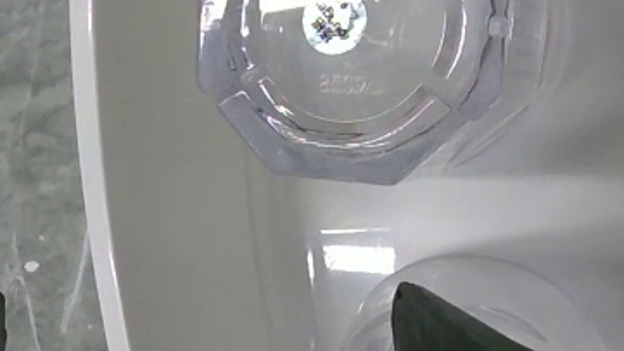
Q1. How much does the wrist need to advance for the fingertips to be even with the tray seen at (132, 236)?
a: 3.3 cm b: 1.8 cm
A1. a

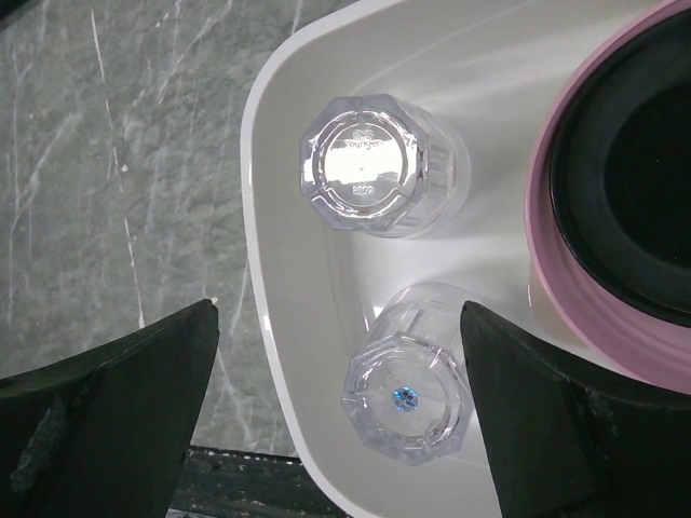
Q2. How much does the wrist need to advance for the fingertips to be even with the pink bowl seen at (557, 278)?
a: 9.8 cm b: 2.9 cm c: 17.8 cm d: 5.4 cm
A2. d

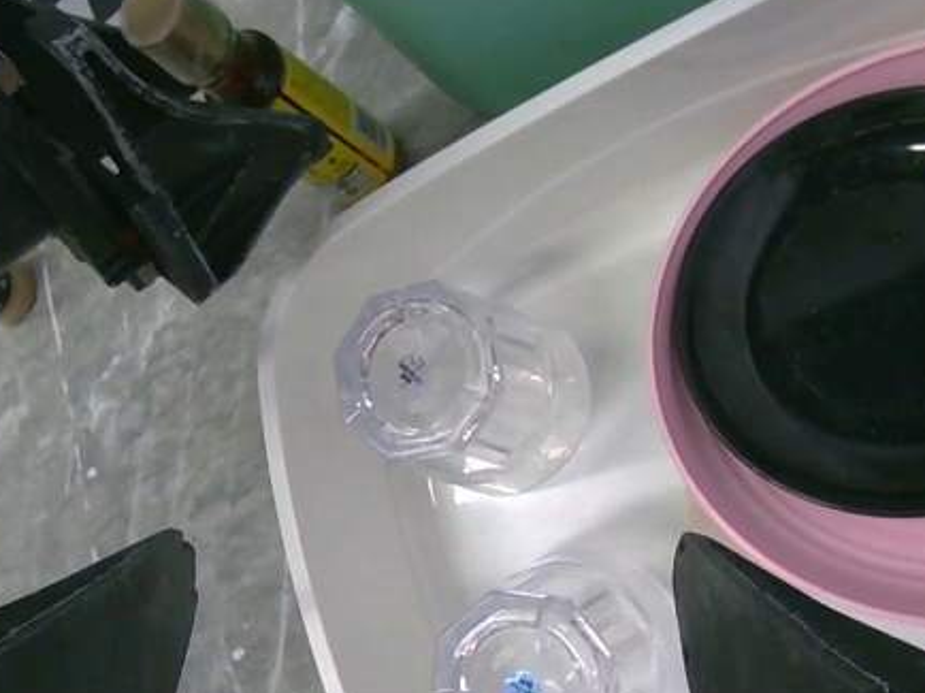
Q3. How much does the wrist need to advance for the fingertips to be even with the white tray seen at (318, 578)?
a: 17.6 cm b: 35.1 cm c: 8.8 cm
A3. c

